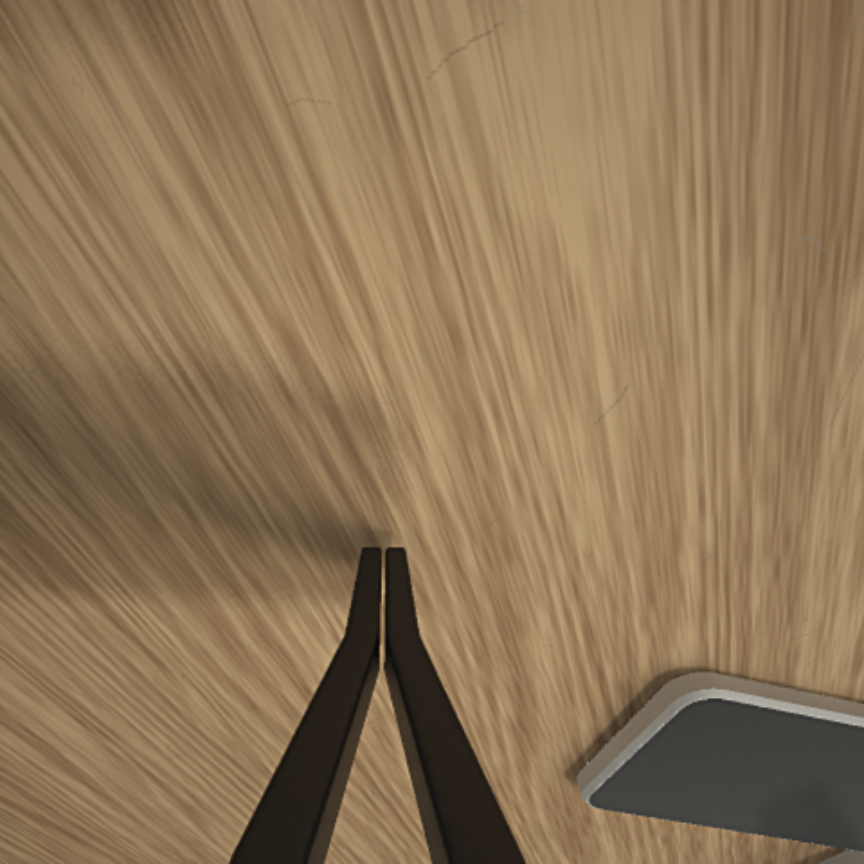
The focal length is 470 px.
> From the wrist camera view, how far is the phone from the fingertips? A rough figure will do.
About 0.15 m.
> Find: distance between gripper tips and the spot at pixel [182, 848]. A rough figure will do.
About 0.20 m.
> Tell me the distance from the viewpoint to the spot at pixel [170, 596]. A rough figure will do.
About 0.13 m.
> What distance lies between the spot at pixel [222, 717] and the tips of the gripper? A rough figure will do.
About 0.09 m.
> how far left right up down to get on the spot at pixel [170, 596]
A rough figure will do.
Left by 0.06 m, then down by 0.02 m.
